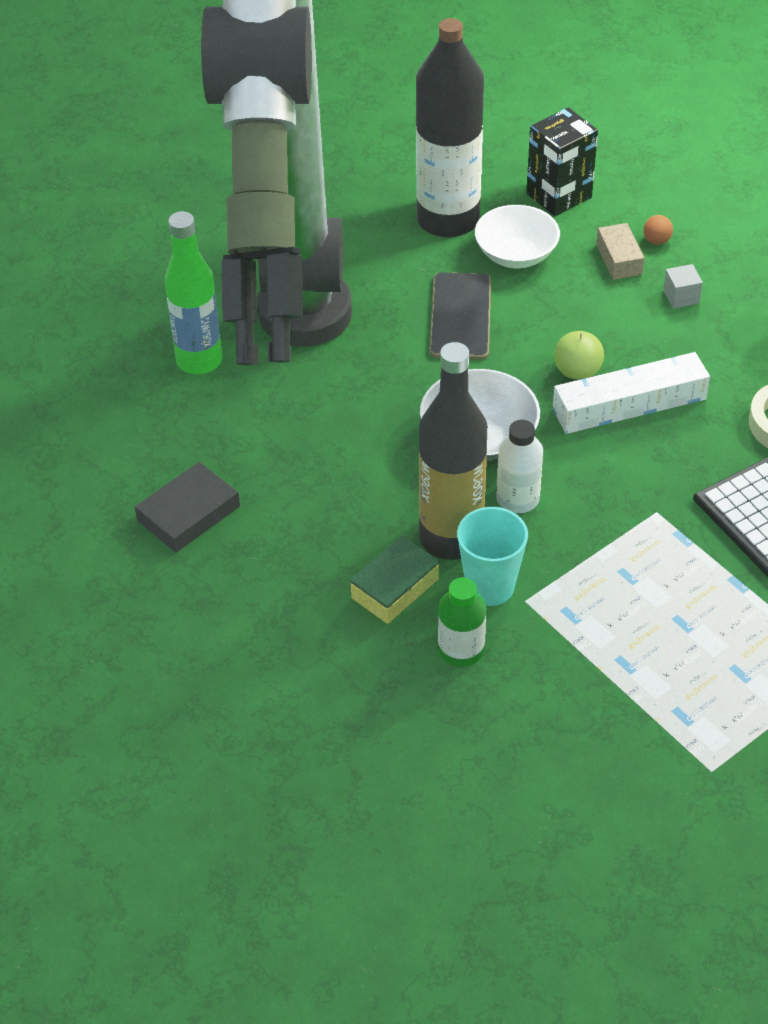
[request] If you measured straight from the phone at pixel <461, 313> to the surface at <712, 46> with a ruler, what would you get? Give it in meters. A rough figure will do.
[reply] Close to 0.7 m.
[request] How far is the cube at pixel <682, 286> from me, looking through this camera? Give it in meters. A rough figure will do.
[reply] Around 2.4 m.
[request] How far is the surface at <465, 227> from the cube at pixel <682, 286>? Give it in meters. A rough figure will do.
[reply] About 0.3 m.
